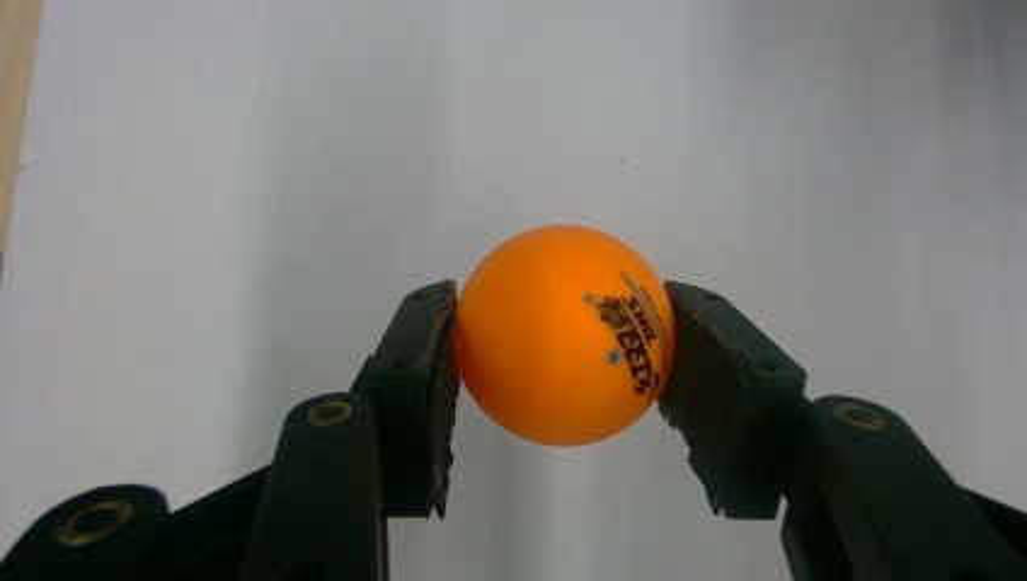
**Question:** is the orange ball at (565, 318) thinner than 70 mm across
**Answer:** Yep.

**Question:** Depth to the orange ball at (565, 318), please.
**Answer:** Approx. 0.070 m.

